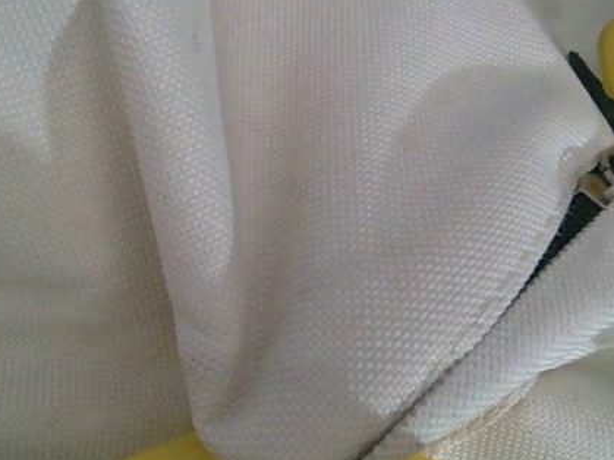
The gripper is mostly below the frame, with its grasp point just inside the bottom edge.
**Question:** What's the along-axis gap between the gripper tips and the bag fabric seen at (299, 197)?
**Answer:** ~15 millimeters

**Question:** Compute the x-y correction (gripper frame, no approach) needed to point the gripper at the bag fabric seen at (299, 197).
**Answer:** right by 3 millimeters, up by 38 millimeters

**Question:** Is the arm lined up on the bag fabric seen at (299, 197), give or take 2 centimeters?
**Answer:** no

